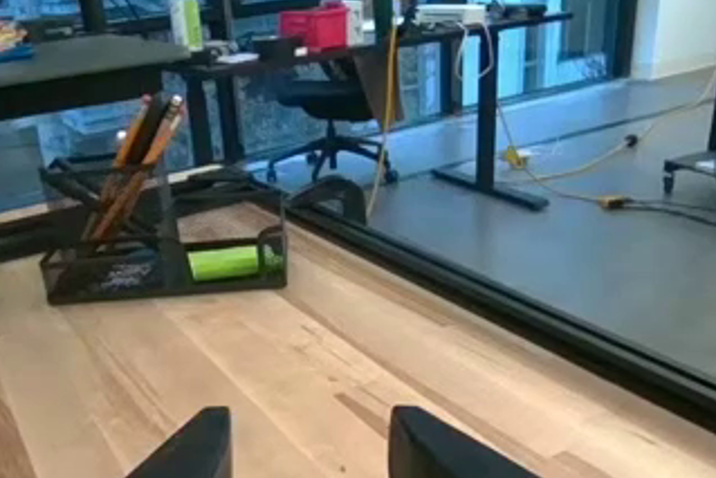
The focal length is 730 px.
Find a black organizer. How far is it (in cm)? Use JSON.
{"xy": [131, 265], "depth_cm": 61.7}
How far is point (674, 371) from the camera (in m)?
0.400
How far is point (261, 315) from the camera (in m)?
0.548
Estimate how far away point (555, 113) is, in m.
4.341
